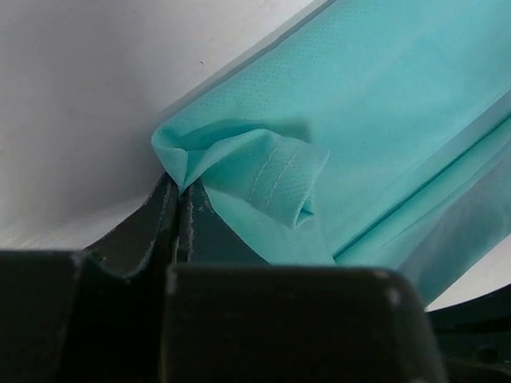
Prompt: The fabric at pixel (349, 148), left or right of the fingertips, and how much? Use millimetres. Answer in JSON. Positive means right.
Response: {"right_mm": 71}

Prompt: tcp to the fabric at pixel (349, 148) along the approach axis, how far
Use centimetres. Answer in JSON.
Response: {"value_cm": 2.9}

